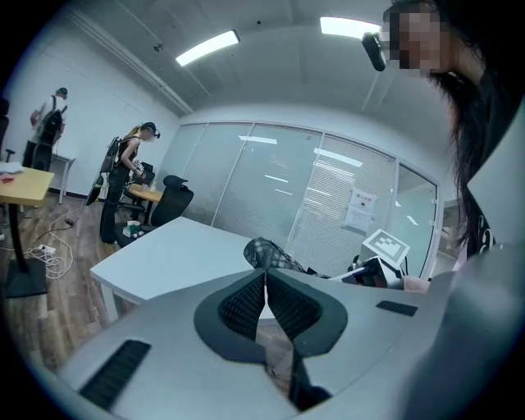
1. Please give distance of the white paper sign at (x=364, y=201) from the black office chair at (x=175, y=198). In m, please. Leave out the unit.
2.094
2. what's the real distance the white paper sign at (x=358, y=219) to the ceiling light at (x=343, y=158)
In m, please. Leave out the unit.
0.773
